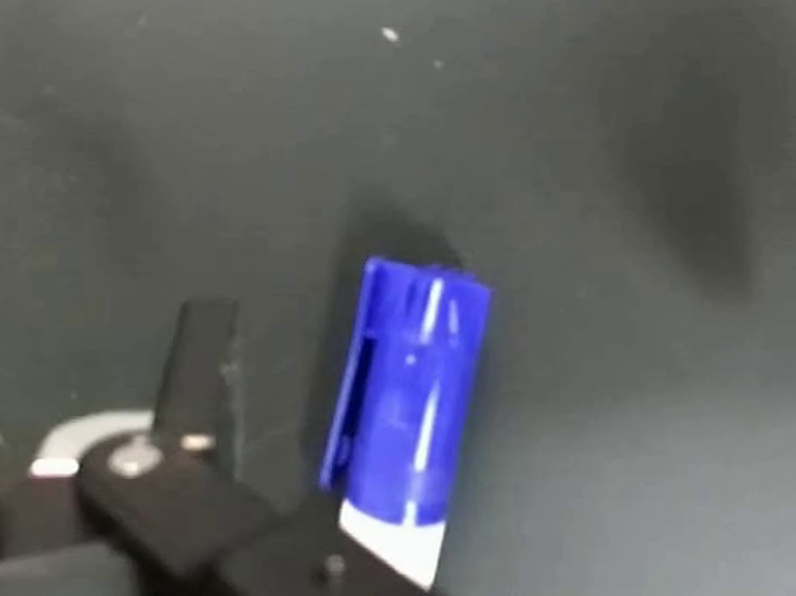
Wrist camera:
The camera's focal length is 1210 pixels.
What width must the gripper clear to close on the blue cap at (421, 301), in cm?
Around 2.0 centimeters, I'd say.
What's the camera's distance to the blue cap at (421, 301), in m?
0.178 meters or so.
